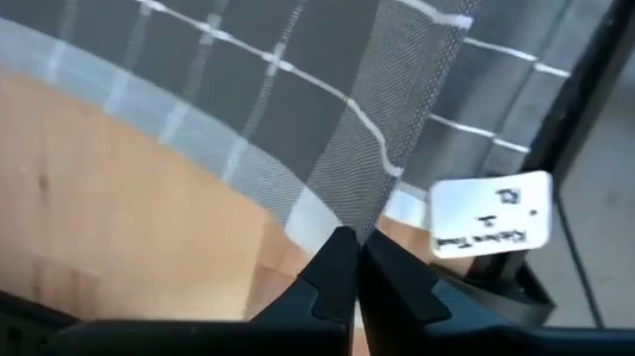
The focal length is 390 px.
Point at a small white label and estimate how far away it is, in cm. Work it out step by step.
Position in the image: (491, 212)
Endpoints: (487, 178), (495, 253)
Apparent size = sqrt((495 - 487)^2 + (253 - 178)^2) = 75 px
Real size ≈ 3.2 cm
Depth = focal length * real size / apparent size = 390 * 3.2 / 75 = 16.6 cm
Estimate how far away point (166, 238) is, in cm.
20.5
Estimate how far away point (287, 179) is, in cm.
17.8
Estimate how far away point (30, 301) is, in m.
0.246
